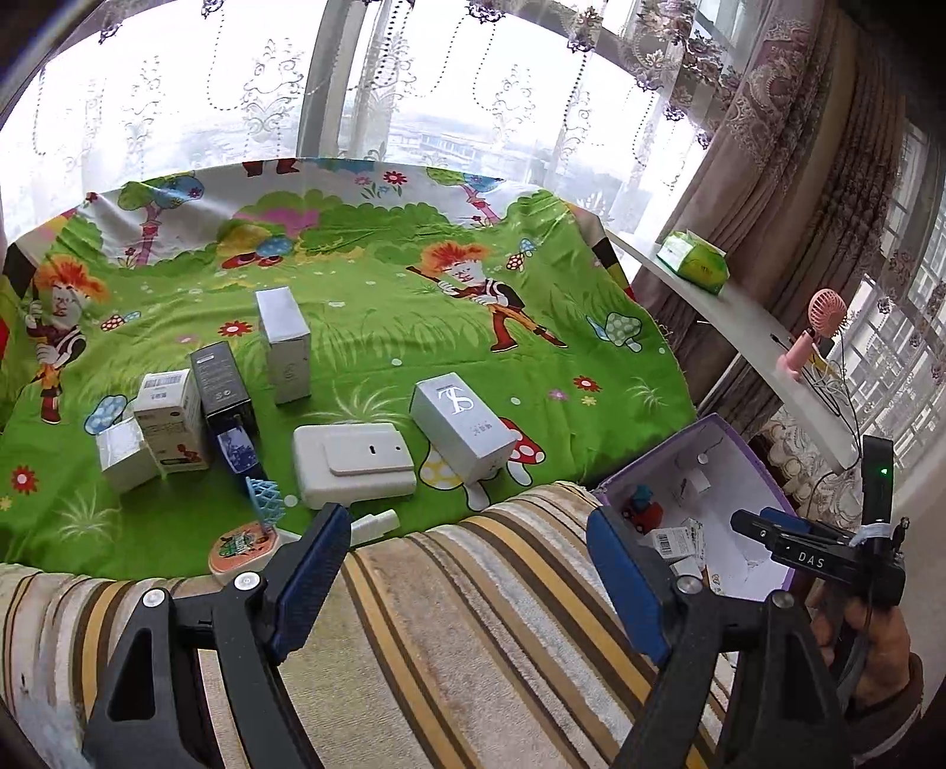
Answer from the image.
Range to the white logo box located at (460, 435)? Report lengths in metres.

Approx. 0.266 m.

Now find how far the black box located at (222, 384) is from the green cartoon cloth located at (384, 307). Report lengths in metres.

Approx. 0.234 m.

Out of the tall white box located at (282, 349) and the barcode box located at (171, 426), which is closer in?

The barcode box.

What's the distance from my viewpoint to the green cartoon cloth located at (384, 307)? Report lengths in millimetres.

Approx. 424 mm.

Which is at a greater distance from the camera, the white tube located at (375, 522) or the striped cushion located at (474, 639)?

The white tube.

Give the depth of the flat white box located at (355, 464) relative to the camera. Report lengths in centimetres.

Approx. 24.0 cm.

